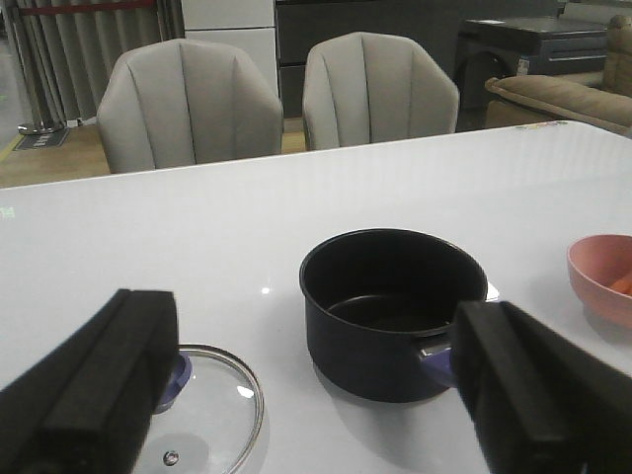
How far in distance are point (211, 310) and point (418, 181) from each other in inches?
17.99

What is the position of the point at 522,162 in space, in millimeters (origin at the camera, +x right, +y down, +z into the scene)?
(386, -99, 914)

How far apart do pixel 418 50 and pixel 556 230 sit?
90.4 centimetres

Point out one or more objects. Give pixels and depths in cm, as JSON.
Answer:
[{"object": "lid", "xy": [202, 409], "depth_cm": 42.6}]

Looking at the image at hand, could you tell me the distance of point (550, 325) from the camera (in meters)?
0.50

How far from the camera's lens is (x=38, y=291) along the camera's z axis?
58.5 cm

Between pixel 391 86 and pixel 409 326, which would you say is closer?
pixel 409 326

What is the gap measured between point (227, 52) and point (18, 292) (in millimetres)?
947

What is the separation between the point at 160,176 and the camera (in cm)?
89.1

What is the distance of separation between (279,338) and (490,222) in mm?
378

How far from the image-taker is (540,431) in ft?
0.24

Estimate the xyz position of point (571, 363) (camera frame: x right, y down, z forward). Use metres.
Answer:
(0.041, 0.024, 0.078)

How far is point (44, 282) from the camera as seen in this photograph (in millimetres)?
601

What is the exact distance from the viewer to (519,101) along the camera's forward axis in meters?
1.77

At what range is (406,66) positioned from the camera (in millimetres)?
1436

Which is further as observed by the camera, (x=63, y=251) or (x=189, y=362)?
(x=63, y=251)

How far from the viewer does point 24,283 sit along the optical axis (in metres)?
0.60

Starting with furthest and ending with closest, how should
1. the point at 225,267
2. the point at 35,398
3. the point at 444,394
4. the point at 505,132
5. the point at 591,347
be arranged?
the point at 505,132, the point at 225,267, the point at 591,347, the point at 444,394, the point at 35,398
